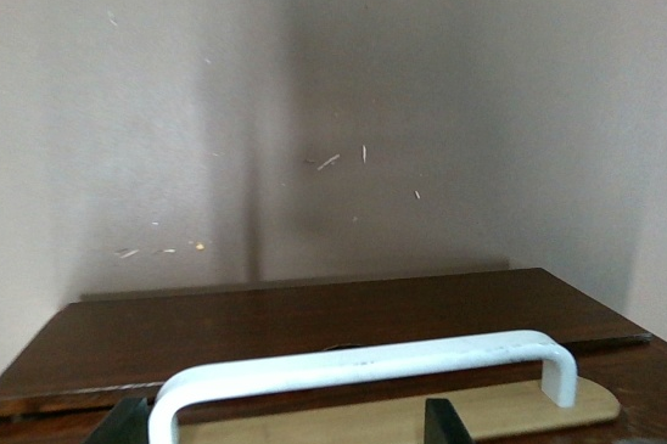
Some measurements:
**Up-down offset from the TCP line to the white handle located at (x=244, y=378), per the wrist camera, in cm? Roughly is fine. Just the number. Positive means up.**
1

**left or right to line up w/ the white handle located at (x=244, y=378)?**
left

